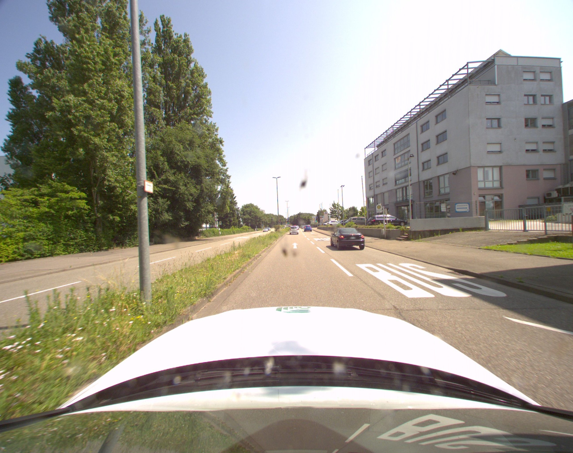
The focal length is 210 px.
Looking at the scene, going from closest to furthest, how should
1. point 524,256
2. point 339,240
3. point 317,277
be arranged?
point 317,277, point 524,256, point 339,240

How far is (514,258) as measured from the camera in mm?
7626

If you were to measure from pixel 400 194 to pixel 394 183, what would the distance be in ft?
8.35

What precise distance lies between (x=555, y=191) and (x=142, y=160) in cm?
3990

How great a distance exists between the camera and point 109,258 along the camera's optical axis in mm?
13576

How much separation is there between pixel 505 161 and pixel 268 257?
32021mm

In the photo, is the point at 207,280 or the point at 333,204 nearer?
the point at 207,280

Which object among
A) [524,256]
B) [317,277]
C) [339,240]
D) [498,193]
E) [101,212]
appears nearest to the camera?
[317,277]

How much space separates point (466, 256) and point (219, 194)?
30.6m

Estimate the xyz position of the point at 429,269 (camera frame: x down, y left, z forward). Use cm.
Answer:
(145, -466, 719)

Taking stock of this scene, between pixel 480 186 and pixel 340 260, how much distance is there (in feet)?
89.7

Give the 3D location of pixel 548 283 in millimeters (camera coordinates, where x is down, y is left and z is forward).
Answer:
(1277, -5731, 4769)

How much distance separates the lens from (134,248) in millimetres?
20131

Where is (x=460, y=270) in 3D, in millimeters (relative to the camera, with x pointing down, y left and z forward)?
(1388, -5334, 6713)

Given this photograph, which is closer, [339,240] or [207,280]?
[207,280]

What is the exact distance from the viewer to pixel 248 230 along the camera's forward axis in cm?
7650

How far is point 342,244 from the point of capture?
1283cm

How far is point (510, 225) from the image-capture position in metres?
18.0

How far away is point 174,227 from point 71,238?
13.2m

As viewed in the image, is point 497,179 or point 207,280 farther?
point 497,179

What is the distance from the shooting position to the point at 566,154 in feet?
85.9

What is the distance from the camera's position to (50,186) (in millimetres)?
14861

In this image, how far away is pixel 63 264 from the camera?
1149 centimetres
